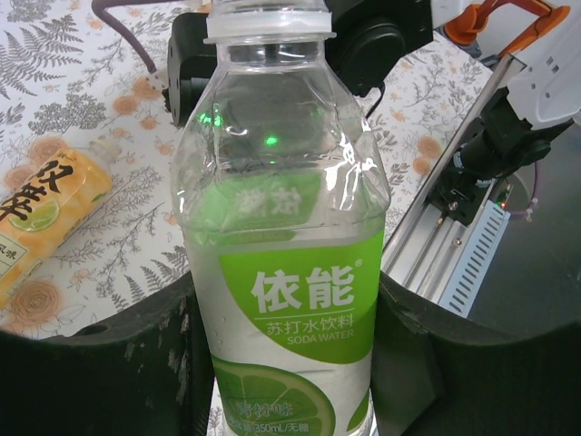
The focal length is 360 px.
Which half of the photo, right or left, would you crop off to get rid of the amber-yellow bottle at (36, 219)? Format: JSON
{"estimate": "left"}
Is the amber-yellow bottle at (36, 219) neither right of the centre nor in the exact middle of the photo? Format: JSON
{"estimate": "yes"}
